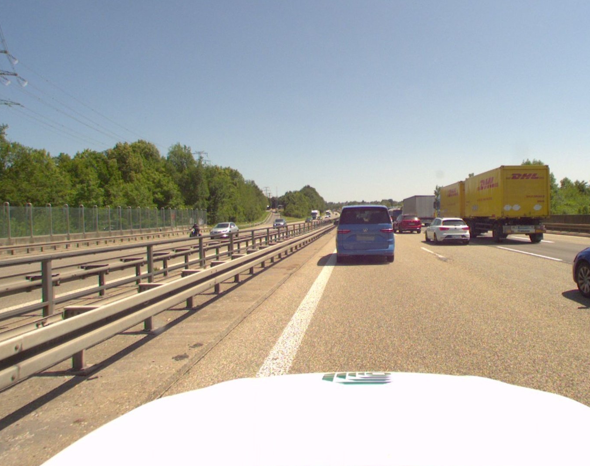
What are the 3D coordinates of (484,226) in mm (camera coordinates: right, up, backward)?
(12428, 351, -26152)

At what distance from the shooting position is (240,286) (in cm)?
898

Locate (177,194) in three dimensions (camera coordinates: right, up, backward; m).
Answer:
(-17.74, 6.01, -68.46)

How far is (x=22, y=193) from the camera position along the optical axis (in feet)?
193

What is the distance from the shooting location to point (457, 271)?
10.5 m

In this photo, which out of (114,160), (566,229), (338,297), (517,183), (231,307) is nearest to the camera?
(231,307)

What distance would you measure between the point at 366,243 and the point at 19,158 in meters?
62.4

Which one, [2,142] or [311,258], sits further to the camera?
[2,142]

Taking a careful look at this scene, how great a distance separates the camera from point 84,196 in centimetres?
5623

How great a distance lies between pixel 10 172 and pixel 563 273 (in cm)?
6878

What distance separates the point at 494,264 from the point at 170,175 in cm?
6297

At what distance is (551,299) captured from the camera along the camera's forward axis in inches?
269

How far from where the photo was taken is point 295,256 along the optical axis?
15198 millimetres

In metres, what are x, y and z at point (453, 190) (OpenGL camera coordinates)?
(12.45, 3.28, -31.52)

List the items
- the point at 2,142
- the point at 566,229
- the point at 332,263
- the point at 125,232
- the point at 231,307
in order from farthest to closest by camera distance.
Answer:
the point at 2,142, the point at 125,232, the point at 566,229, the point at 332,263, the point at 231,307

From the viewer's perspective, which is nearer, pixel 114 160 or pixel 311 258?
pixel 311 258

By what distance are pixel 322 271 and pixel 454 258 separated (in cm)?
525

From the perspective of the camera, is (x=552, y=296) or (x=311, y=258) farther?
(x=311, y=258)

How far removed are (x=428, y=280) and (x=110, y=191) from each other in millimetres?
56454

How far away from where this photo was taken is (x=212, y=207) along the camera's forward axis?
3242 inches

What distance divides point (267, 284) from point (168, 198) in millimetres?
61289

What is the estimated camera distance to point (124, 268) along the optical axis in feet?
33.2

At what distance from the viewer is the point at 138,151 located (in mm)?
77887
